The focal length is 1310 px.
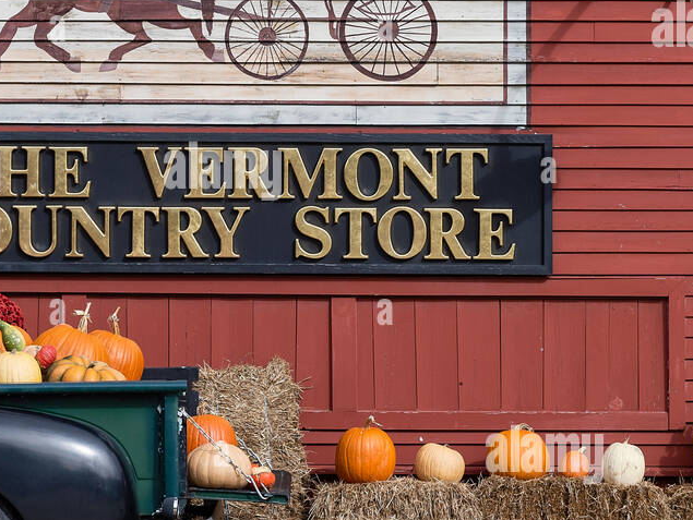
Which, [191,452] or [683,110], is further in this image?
[683,110]

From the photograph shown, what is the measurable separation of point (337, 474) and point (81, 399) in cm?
263

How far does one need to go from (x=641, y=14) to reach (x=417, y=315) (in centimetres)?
258

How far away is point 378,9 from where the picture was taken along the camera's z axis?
904 cm

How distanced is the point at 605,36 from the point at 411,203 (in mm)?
1759

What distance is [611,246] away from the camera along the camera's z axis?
9.14m

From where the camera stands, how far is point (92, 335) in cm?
778

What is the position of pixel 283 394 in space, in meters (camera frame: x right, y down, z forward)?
(-0.41, 0.85, 8.36)

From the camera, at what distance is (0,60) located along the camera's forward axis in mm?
8817

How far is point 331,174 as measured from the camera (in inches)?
353

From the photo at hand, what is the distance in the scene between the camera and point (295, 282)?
8968 mm

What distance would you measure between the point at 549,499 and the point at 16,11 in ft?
15.7

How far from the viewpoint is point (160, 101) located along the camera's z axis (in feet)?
29.3

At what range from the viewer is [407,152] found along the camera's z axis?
901cm

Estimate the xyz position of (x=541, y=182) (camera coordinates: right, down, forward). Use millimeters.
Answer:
(1325, -531, 9084)

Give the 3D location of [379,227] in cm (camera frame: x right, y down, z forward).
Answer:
(22, -22, 900)

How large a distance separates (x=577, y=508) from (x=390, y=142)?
2696 millimetres

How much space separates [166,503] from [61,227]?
291 centimetres

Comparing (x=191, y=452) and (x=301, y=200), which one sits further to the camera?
(x=301, y=200)

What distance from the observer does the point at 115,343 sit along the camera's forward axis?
25.3ft
